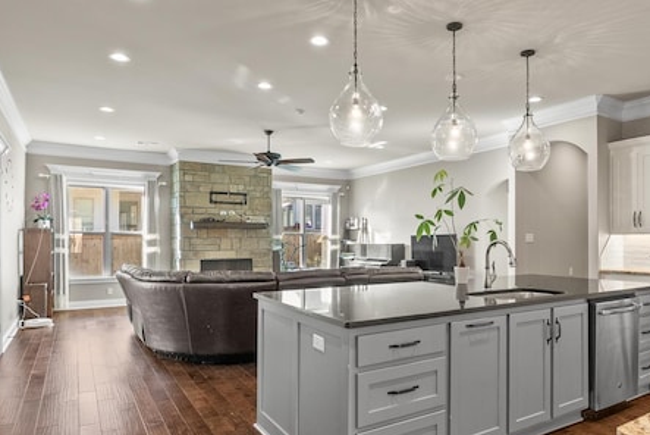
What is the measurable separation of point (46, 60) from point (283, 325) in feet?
11.9

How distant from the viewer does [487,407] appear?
8.14ft

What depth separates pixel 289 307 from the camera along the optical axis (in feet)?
8.30

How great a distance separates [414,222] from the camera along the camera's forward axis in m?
9.06

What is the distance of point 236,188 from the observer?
925cm

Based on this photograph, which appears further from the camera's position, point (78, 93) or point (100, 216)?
point (100, 216)

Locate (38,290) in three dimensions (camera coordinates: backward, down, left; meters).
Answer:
(-6.93, 1.07, 4.09)

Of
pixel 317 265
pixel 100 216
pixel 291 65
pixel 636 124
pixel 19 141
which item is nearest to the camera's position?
pixel 291 65

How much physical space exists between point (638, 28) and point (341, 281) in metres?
3.46

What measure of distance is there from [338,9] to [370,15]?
248 mm

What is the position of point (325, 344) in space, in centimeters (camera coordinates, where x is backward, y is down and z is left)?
(-226, 64, 0)

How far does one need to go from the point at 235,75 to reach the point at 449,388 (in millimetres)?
3718

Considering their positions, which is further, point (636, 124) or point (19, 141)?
point (19, 141)

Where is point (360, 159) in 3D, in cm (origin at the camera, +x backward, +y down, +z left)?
(-966, -120, -76)

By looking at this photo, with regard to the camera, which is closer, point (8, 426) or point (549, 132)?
point (8, 426)

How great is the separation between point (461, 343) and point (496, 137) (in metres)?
5.40

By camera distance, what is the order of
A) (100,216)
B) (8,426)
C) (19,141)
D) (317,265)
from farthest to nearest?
(317,265) → (100,216) → (19,141) → (8,426)

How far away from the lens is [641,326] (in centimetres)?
335

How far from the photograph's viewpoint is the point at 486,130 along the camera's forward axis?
672 cm

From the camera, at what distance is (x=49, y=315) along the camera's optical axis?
7.04m

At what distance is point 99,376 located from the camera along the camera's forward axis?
4.34 meters

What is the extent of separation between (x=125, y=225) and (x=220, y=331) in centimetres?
535

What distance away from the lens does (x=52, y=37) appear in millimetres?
4017
